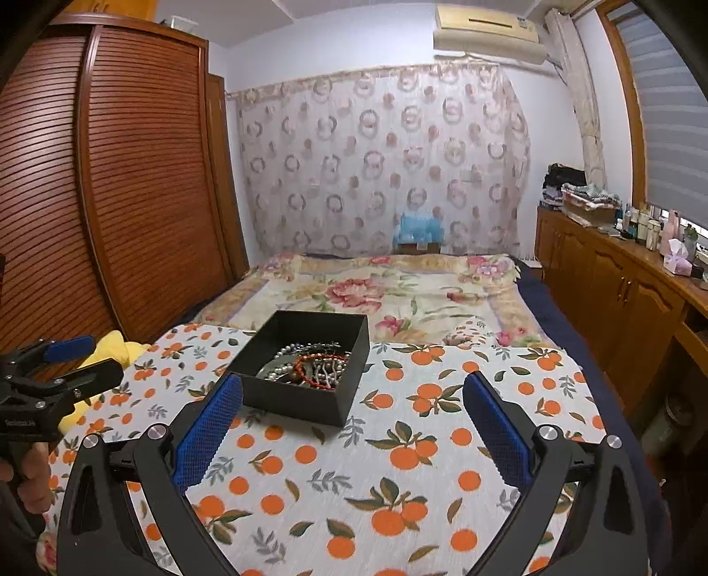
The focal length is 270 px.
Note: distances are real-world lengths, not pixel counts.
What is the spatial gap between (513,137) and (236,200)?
2297mm

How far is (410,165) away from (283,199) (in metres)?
1.06

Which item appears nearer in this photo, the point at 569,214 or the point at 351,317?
the point at 351,317

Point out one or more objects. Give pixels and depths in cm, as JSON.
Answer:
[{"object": "bed", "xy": [398, 293], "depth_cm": 113.0}]

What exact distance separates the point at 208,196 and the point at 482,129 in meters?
1.86

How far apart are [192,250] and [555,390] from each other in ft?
4.39

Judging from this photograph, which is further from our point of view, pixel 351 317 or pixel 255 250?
pixel 255 250

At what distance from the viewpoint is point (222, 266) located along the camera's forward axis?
4.333 ft

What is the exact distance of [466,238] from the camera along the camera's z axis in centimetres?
194.2

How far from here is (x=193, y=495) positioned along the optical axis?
0.18 m

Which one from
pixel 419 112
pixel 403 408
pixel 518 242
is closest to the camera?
pixel 403 408

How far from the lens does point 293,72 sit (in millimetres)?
1602

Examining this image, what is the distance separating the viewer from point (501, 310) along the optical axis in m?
0.91

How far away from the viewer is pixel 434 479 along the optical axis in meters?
0.19

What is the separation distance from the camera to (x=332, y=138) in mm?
1829

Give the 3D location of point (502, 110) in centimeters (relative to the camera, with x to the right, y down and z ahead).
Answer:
(110.4, -139.0, 142.9)

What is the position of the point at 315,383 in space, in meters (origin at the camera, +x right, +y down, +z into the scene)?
(-0.040, 0.090, 0.282)

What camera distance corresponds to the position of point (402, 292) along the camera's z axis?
112.7 centimetres
